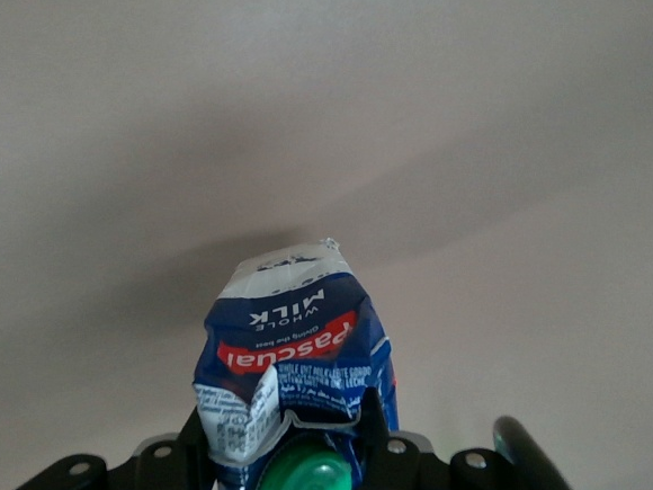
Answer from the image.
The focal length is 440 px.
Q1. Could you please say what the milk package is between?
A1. The milk package is between the black parts of the gripper.

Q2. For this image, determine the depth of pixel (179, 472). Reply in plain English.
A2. Depth: 10.4 cm.

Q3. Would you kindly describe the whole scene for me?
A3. A crumpled blue and white Pascual whole milk package with a green cap appears upside down at the bottom of the view, between black gripper parts. Behind it is a plain, pale grey surface with soft shadows. A dark curved object is also visible near the lower right corner.

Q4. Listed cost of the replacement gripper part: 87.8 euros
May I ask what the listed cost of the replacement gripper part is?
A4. 87.8 euros

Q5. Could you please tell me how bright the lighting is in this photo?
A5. The lighting is rather dim, with soft shadows across the pale background.

